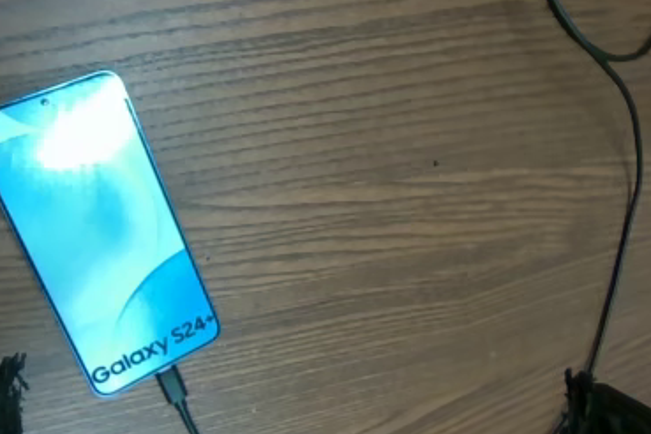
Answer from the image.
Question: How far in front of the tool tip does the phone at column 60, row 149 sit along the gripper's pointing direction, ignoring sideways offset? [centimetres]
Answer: 19.1 centimetres or so.

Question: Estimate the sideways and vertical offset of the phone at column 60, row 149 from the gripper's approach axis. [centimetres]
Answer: You'd move 11.6 centimetres to the left and 2.7 centimetres down.

